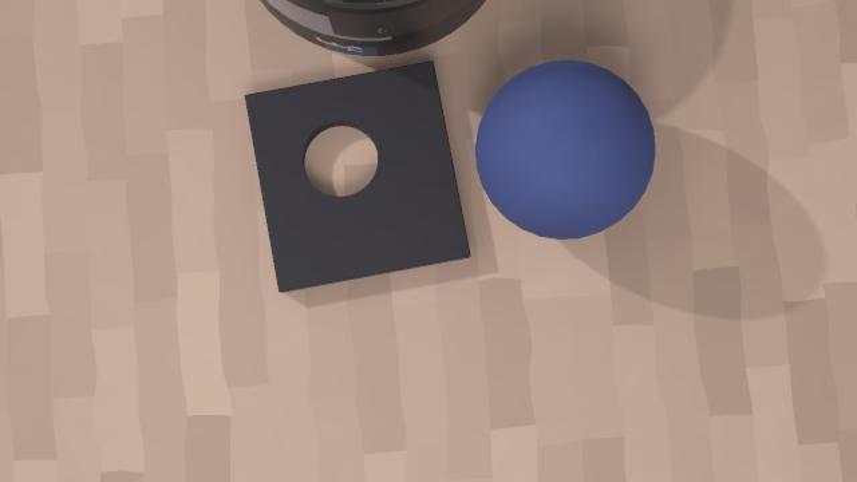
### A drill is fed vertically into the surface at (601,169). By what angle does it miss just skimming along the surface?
about 65 deg

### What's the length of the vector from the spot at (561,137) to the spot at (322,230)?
about 11.1 cm

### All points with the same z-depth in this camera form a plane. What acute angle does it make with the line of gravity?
about 85 deg

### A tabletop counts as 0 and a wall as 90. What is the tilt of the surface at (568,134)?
about 8 deg

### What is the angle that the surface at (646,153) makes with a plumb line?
about 34 deg

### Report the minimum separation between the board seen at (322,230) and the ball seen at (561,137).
about 1.4 cm

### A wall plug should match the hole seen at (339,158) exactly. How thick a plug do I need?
about 3.1 cm

